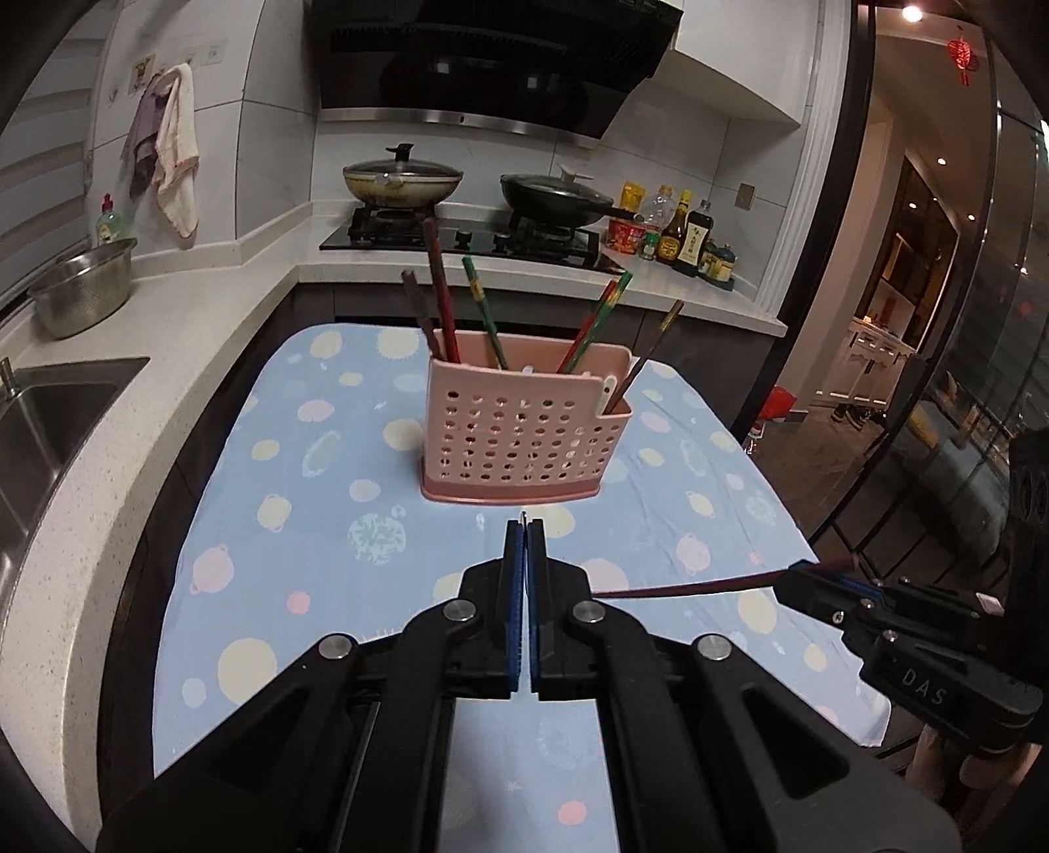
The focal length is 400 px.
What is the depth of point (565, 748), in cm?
21.1
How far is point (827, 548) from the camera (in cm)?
140.1
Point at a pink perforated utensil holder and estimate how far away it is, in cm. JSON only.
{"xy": [508, 436], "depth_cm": 33.9}
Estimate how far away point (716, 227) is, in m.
1.294
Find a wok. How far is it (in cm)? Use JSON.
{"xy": [562, 203], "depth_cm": 91.1}
